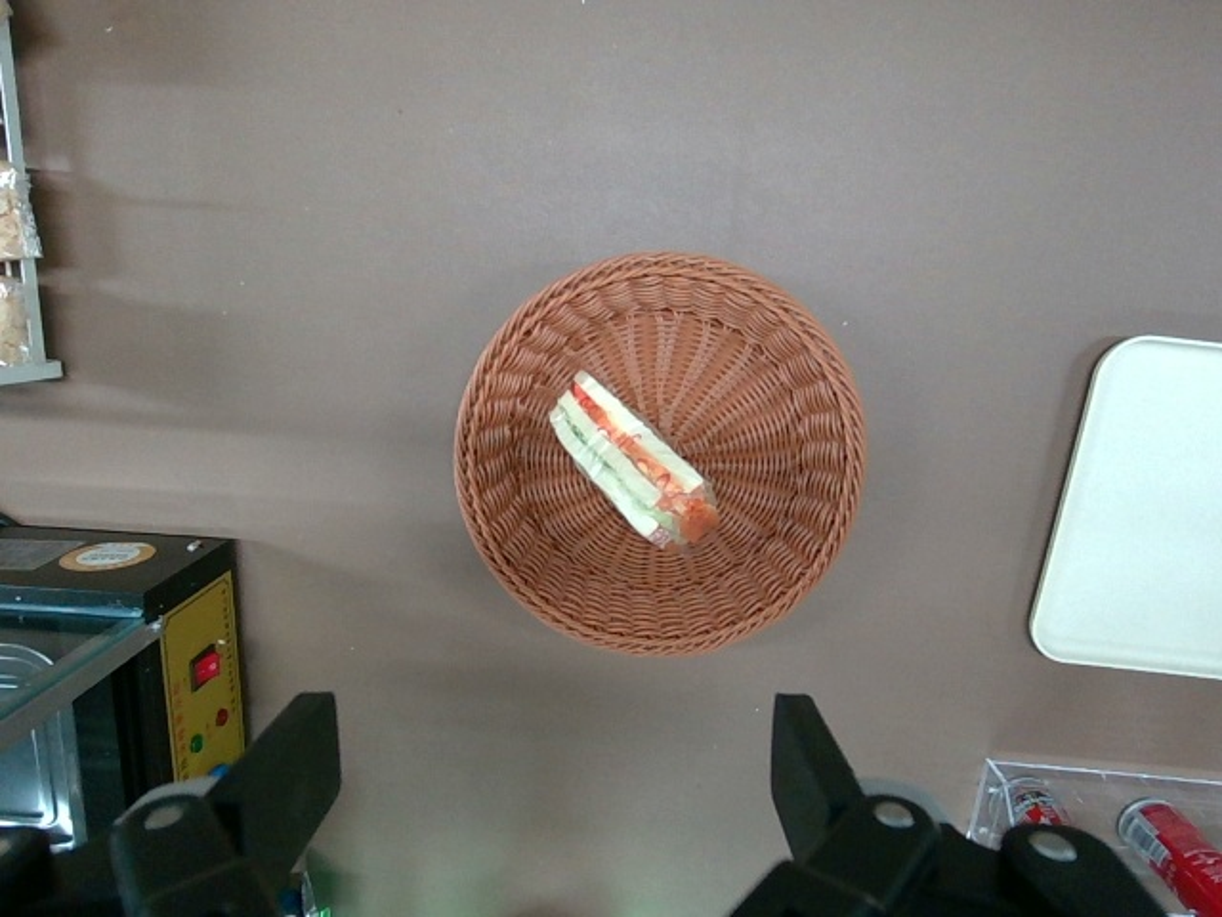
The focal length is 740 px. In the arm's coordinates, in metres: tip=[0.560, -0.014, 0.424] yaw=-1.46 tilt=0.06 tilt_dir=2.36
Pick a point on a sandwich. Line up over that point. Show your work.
Sandwich: pixel (634, 463)
Going straight down, the gripper lands at: (617, 444)
Offset right in the image ≈ 0.011 m
Offset up in the image ≈ -0.010 m
Image right, in the arm's axes = (cos(yaw), sin(yaw)) = (cos(-1.46), sin(-1.46)) = (0.111, -0.994)
Image up, in the arm's axes = (-sin(yaw), cos(yaw)) = (0.994, 0.111)
Move = offset right × image right + offset up × image up = 0.011 × (0.111, -0.994) + (-0.010) × (0.994, 0.111) = (-0.009, -0.012) m
New position = tip + move = (0.560, -0.014) + (-0.009, -0.012) = (0.551, -0.026) m
Length of the move = √((-0.009)² + (-0.012)²) = 0.015 m
Lined up to begin with (within 0.02 m)? 0.015 < 0.02, so yes
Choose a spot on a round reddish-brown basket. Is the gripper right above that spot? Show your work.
Round reddish-brown basket: pixel (762, 381)
Going straight down, the gripper lands at: (617, 444)
Offset right in the image ≈ 0.107 m
Offset up in the image ≈ 0.035 m
Image right, in the arm's axes = (cos(yaw), sin(yaw)) = (cos(-1.46), sin(-1.46)) = (0.111, -0.994)
Image up, in the arm's axes = (-sin(yaw), cos(yaw)) = (0.994, 0.111)
Move = offset right × image right + offset up × image up = 0.107 × (0.111, -0.994) + 0.035 × (0.994, 0.111) = (0.047, -0.102) m
New position = tip + move = (0.560, -0.014) + (0.047, -0.102) = (0.607, -0.116) m
Length of the move = √(0.047² + (-0.102)²) = 0.112 m
Lined up (within 0.02 m)? 0.112 ≥ 0.02, so no
